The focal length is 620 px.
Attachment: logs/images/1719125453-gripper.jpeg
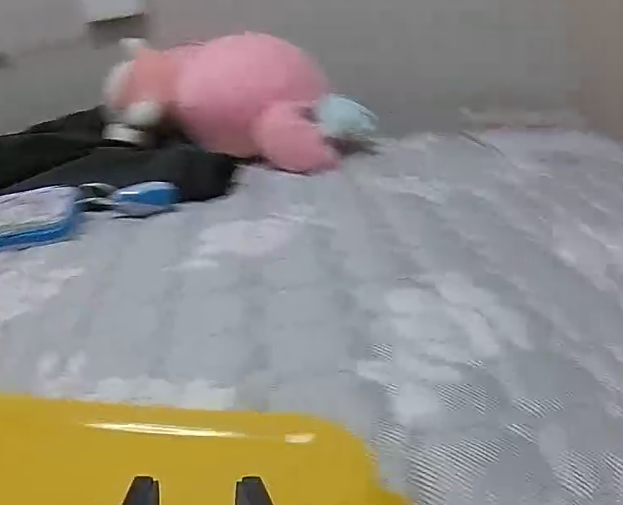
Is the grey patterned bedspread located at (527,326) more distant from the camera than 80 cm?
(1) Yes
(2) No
2
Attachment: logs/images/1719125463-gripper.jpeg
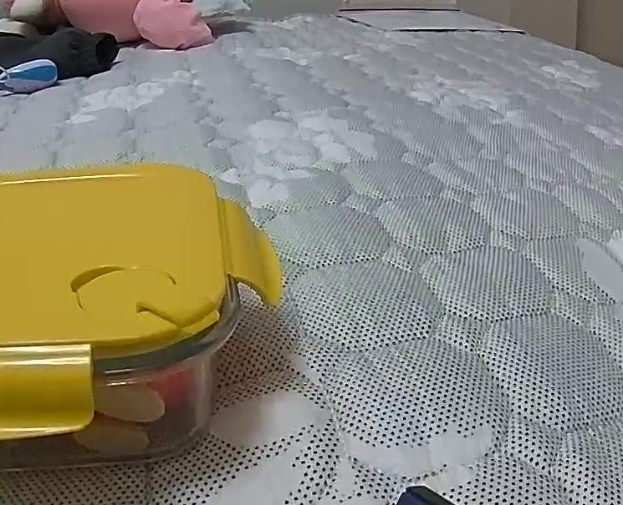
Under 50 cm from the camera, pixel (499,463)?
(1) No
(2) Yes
2
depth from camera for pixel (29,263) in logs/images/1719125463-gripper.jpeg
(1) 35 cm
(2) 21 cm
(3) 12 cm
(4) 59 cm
2
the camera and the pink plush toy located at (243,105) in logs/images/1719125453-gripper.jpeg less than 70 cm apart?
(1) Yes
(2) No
2
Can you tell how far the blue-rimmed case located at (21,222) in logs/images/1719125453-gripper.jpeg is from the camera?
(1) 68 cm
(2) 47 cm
1
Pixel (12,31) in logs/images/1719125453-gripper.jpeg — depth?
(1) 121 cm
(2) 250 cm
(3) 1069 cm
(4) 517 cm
1
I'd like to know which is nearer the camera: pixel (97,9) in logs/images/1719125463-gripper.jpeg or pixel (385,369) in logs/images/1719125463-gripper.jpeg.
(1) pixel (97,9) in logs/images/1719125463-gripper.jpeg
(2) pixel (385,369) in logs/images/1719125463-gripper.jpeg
2
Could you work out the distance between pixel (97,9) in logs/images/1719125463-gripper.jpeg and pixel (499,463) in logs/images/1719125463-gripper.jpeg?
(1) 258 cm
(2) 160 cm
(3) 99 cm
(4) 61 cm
3
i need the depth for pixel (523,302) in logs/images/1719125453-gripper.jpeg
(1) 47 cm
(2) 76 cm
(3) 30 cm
1
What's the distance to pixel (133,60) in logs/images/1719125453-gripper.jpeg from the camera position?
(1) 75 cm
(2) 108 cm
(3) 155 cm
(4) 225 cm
2
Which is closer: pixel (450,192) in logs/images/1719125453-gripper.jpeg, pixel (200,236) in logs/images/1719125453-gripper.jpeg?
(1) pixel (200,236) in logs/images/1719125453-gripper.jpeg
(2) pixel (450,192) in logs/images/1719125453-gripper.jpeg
1
